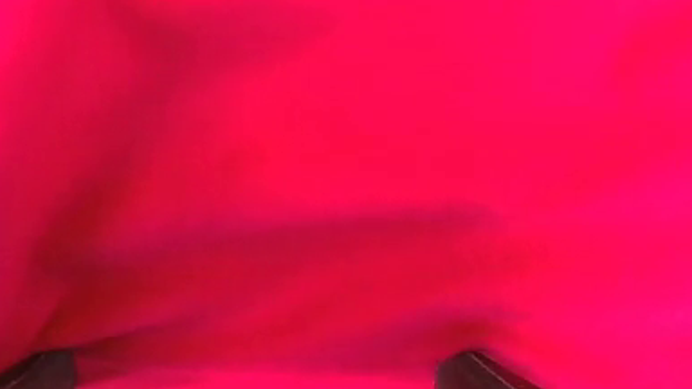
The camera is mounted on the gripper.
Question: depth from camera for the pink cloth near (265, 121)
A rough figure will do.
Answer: 116 mm

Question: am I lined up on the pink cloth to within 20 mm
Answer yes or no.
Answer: no

